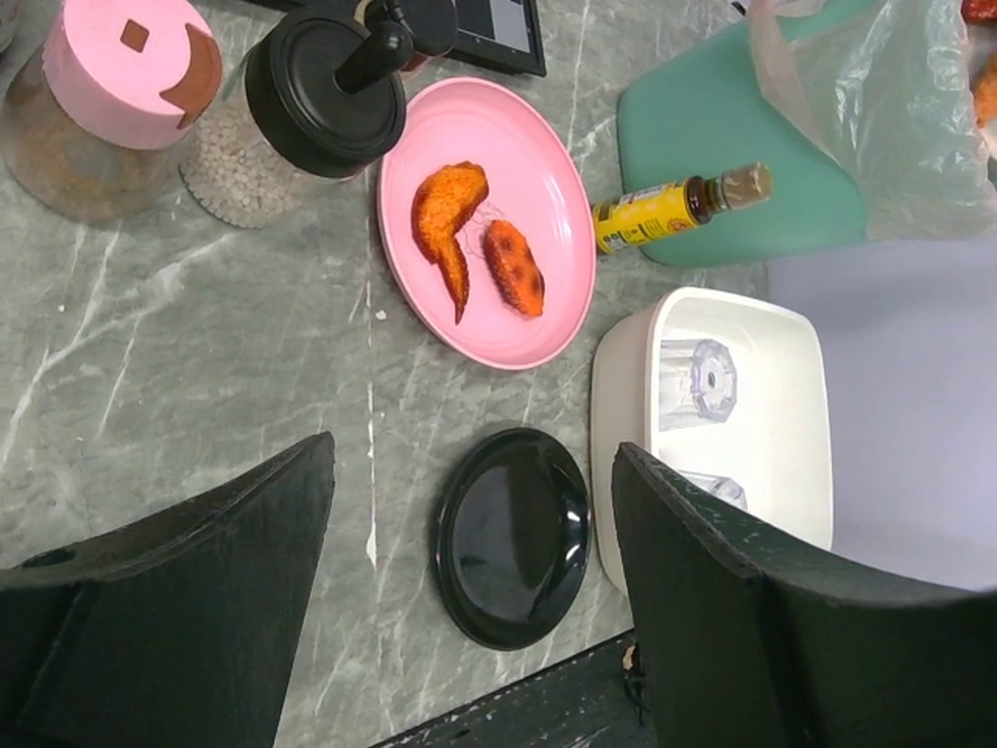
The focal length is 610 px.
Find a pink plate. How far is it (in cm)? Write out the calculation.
Pixel: (465, 117)
Edge pixels: (460, 79), (511, 369)
Size in the image = √((511 - 460)² + (369 - 79)²) = 294 px
Actual size ≈ 19.8 cm
Depth = focal length · actual size / size in the image = 610 · 19.8 / 294 = 41.1 cm
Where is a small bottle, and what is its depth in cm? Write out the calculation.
Pixel: (662, 211)
Edge pixels: (595, 230), (772, 180)
Size in the image = √((772 - 595)² + (230 - 180)²) = 184 px
Actual size ≈ 13.6 cm
Depth = focal length · actual size / size in the image = 610 · 13.6 / 184 = 45.1 cm
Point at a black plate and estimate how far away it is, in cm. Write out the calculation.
Pixel: (514, 522)
Edge pixels: (511, 429), (511, 649)
Size in the image = 649 - 429 = 220 px
Actual size ≈ 14.7 cm
Depth = focal length · actual size / size in the image = 610 · 14.7 / 220 = 40.8 cm
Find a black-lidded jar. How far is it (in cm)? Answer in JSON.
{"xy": [309, 109], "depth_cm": 23.3}
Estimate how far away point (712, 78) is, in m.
0.48
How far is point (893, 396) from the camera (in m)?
0.72
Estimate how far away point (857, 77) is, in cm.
38.6
